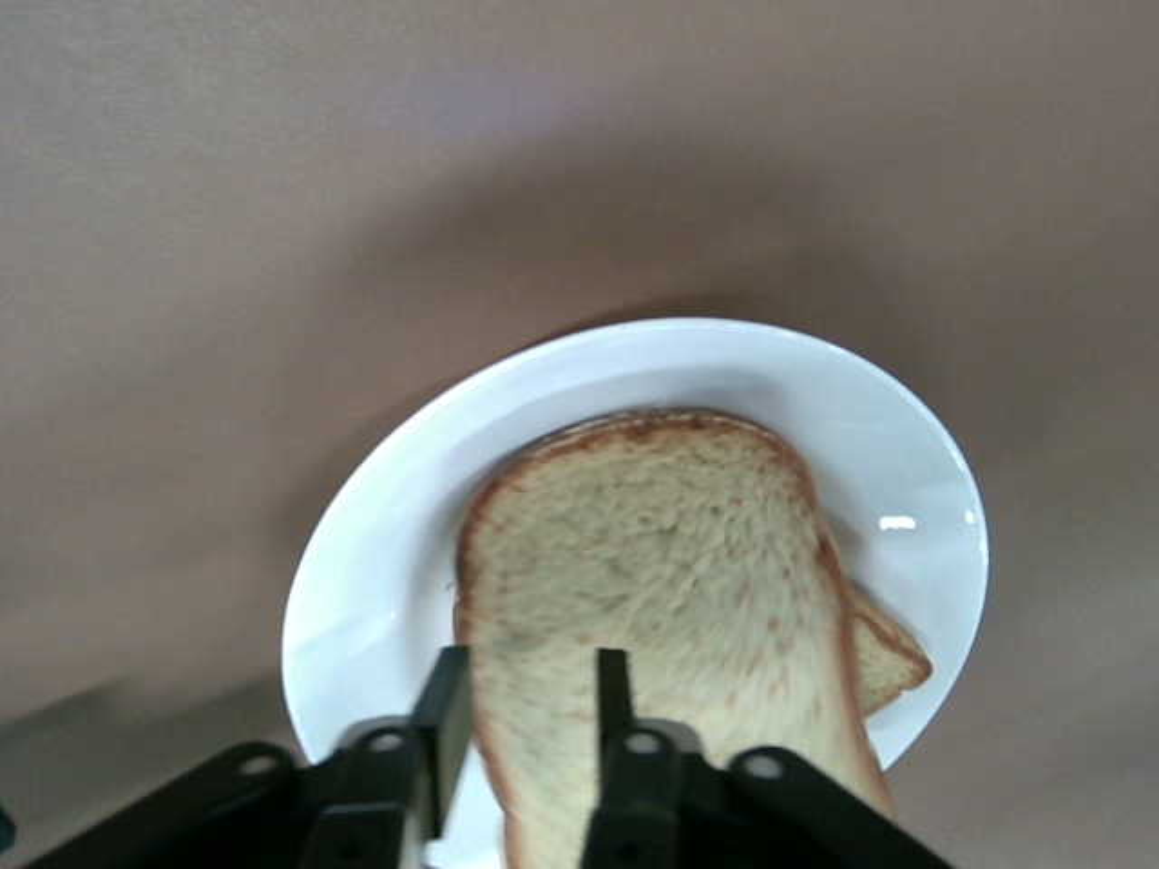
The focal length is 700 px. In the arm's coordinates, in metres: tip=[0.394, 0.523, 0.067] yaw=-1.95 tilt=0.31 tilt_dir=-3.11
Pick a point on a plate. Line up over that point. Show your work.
Plate: pixel (372, 596)
Going straight down, the gripper lands at: (526, 596)
Error right in the picture ≈ -0.045 m
Error up in the picture ≈ -0.005 m
Picture right, in the arm's axes = (cos(yaw), sin(yaw)) = (cos(-1.95), sin(-1.95)) = (-0.370, -0.929)
Picture up, in the arm's axes = (-sin(yaw), cos(yaw)) = (0.929, -0.370)
Move = error right × picture right + error up × picture up = -0.045 × (-0.370, -0.929) + (-0.005) × (0.929, -0.370) = (0.012, 0.044) m
Target = tip + move = (0.394, 0.523) + (0.012, 0.044) = (0.406, 0.567) m
Length of the move = √(0.012² + 0.044²) = 0.046 m
Lined up to begin with (within 0.02 m)? 0.046 ≥ 0.02, so no
